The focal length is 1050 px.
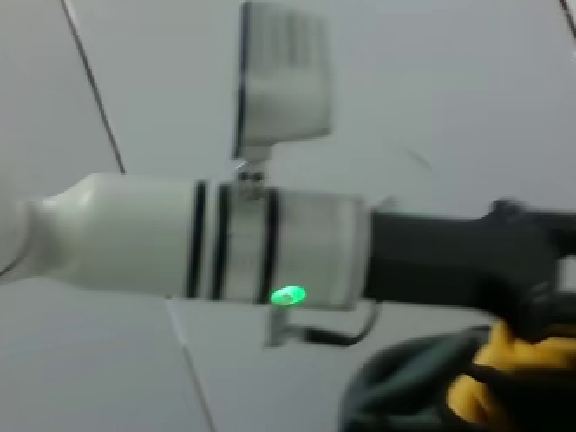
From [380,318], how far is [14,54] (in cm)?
36.8

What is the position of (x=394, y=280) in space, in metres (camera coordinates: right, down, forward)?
(0.050, 0.030, 0.490)

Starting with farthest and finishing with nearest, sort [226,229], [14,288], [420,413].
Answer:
[14,288] > [420,413] > [226,229]

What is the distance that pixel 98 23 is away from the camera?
0.886 m

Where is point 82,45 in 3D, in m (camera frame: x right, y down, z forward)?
(-0.170, -0.140, 0.884)

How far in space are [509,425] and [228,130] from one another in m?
0.387

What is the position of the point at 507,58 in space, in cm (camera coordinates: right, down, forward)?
(18.7, -13.4, 91.1)

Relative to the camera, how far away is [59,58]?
876 mm

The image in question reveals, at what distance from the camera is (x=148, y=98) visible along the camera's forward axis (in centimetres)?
88.2

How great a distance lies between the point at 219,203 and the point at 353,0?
1.574ft

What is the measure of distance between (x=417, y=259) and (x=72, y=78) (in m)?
0.473

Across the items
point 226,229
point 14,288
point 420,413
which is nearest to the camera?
point 226,229

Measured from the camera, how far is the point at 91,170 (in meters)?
0.864

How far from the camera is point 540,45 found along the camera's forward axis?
914 mm

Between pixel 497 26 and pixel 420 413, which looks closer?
pixel 420 413

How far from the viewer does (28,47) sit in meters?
0.871

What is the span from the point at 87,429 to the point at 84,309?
95 millimetres

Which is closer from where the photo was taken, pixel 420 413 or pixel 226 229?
pixel 226 229

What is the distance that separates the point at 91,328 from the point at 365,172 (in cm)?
26.0

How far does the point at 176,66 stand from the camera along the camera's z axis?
88.8 cm

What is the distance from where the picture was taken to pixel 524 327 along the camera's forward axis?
1.643 ft

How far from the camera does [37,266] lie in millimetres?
472

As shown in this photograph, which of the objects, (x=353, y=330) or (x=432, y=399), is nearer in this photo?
(x=432, y=399)
